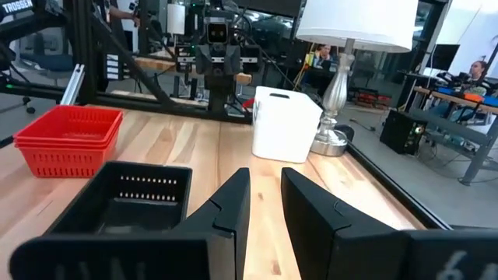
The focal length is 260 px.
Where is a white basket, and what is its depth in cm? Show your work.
Location: (285, 111)
Opposite edges: (253, 120), (316, 130)
Size in the image = √((316 − 253)² + (130 − 120)²) = 64 px
True size ≈ 13.2 cm
Distance = focal length × true size ÷ size in the image = 260 × 13.2 ÷ 64 = 53.6 cm
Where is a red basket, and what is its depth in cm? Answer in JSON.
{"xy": [66, 155], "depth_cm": 35.4}
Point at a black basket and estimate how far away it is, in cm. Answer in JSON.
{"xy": [132, 201], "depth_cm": 33.2}
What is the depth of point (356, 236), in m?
0.05
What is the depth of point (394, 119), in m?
3.18
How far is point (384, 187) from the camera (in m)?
0.51
